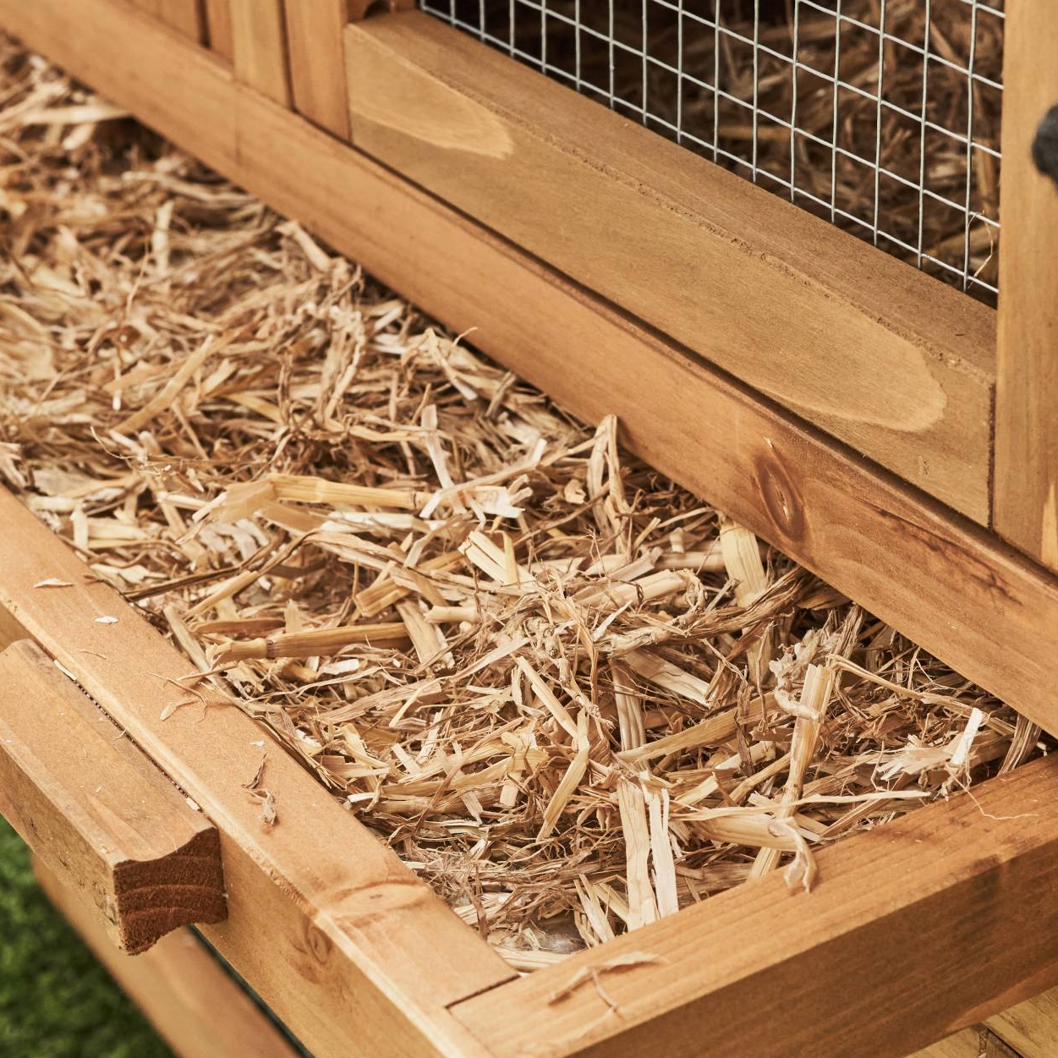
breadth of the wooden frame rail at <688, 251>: 54 mm
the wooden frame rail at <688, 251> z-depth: 1133 mm
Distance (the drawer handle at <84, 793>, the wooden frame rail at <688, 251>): 263 mm
